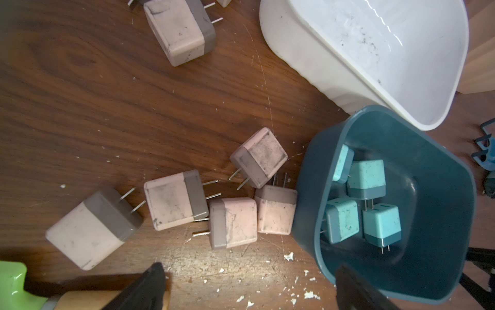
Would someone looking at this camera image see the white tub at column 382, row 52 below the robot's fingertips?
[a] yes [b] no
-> [b] no
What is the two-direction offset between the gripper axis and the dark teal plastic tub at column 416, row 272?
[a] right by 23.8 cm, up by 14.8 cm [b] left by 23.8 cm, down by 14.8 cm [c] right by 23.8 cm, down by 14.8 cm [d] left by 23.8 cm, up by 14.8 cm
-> [c] right by 23.8 cm, down by 14.8 cm
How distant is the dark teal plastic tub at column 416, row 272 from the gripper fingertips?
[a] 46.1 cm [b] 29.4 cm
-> [b] 29.4 cm
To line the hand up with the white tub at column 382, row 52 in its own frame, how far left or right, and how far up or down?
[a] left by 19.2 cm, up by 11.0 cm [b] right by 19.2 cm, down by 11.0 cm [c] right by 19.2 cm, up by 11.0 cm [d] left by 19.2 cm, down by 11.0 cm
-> [c] right by 19.2 cm, up by 11.0 cm
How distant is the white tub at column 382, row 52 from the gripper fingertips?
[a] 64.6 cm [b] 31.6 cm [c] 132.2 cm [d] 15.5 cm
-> [b] 31.6 cm
